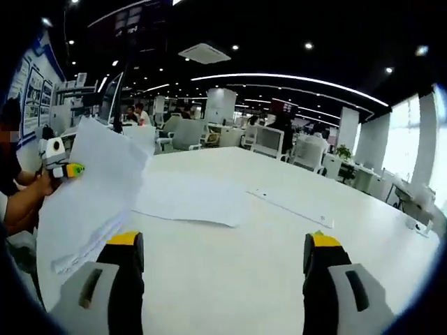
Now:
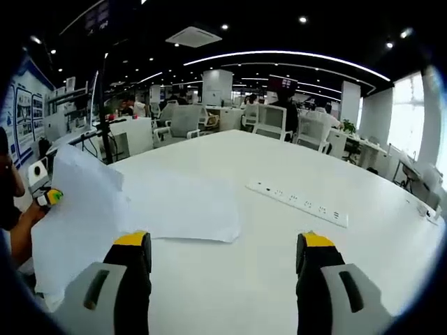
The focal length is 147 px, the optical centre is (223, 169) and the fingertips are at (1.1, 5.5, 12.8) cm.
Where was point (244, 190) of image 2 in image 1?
[245, 194]
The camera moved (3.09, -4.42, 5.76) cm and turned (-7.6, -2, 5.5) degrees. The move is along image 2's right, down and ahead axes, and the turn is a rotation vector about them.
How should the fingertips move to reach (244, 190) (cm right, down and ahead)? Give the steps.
Match in image 1: (245, 194)
Lens distortion: small
With the camera's turn undone = (245, 194) rotated by (7.6, 2, -5.5) degrees = (251, 172)
Disparity in y = 172 - 190 = -18 px
Pixels from centre = 172 - 169 = 3 px
Depth = (focal length × move down - pixels from centre × move ahead) / disparity = (147 × (-4.42) - 3 × 5.76) / (-18) = (-649.74 - 17.28) / (-18) = -667.02 / (-18) = 37.1 cm
Right of the camera ≈ 5.4 cm
Down from the camera ≈ 5.5 cm
From the fingertips = (right, down, depth) - fingertips = (5.4, 5.5, 37.1) - (1.1, 5.5, 12.8) = (4.3, 0.0, 24.3) cm
Between the fingers? no
